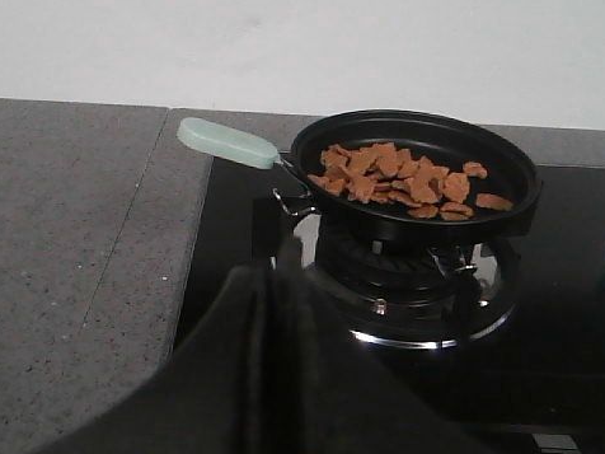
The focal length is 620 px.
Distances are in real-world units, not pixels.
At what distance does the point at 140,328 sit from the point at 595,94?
0.558 m

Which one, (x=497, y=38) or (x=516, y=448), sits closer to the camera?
(x=516, y=448)

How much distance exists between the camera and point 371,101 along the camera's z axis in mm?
692

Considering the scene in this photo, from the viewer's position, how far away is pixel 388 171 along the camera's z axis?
431 millimetres

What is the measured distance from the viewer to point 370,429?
0.222 ft

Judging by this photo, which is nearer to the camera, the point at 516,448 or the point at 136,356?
the point at 516,448

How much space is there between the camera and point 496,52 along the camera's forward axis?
662 millimetres

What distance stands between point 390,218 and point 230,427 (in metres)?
0.300

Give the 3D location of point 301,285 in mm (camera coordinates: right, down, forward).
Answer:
(0, 10, 110)

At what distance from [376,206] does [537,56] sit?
1.189 feet

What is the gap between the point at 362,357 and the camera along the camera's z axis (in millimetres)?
88

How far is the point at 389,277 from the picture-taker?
1.352ft

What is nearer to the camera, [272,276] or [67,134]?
[272,276]

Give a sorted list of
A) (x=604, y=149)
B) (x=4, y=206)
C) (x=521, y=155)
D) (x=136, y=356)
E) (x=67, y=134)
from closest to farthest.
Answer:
1. (x=136, y=356)
2. (x=521, y=155)
3. (x=4, y=206)
4. (x=67, y=134)
5. (x=604, y=149)

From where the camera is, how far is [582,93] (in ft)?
2.274

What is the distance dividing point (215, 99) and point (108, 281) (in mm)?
310

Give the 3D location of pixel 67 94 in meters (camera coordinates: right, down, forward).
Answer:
(-0.261, -0.146, 0.676)

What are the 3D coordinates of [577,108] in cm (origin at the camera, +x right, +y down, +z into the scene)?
(30.7, -13.3, 70.4)

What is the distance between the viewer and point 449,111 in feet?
2.302

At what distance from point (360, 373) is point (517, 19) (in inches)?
25.30

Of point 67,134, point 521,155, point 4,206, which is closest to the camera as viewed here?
point 521,155

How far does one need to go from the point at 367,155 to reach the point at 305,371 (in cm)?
37.2

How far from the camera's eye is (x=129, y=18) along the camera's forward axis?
62.9cm
